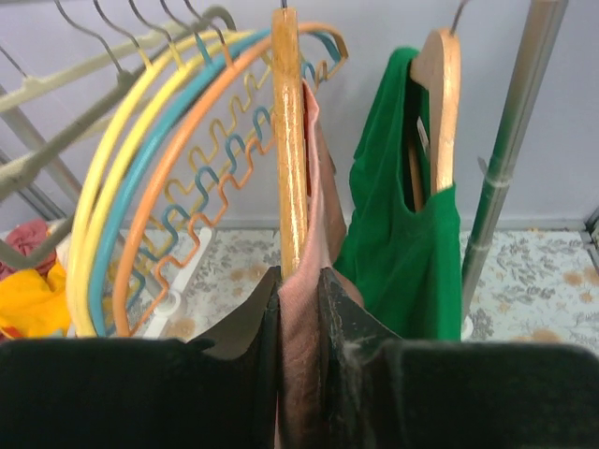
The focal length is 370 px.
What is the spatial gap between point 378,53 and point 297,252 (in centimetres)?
46.7

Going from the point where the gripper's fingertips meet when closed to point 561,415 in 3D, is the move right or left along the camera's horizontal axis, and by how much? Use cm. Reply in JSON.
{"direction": "right", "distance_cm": 2.2}

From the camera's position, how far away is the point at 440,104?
255 millimetres

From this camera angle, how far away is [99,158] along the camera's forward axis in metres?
0.27

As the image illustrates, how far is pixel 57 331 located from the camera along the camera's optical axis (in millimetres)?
590

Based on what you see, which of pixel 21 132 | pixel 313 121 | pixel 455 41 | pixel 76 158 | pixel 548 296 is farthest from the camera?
pixel 76 158

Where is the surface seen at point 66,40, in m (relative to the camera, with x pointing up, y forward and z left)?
(0.281, 0.540, 0.352)

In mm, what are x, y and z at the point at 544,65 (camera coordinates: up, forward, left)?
(112, 249, -166)

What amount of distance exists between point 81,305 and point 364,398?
0.28m

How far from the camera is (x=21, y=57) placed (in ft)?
1.86

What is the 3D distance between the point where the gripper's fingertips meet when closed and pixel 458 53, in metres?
0.19

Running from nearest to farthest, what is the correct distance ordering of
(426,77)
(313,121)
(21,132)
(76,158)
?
(313,121) → (426,77) → (21,132) → (76,158)

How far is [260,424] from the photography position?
67mm

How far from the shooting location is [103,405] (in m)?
0.03

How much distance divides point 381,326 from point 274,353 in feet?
0.09

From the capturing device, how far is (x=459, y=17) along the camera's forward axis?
45.8cm

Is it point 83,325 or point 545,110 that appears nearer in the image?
point 83,325

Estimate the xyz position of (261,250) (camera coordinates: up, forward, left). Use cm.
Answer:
(-4.5, 76.6, 8.6)

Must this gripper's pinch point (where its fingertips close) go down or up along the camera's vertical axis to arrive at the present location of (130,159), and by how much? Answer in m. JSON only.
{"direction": "up", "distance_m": 0.070}

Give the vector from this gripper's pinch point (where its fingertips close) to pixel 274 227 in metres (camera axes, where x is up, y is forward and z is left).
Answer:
(0.021, 0.650, 0.060)

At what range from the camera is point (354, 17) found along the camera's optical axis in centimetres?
47.7

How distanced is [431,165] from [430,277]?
0.09m

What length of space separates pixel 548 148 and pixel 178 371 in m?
0.72

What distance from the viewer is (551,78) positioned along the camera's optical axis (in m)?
0.52

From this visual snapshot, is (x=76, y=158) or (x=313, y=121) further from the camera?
(x=76, y=158)
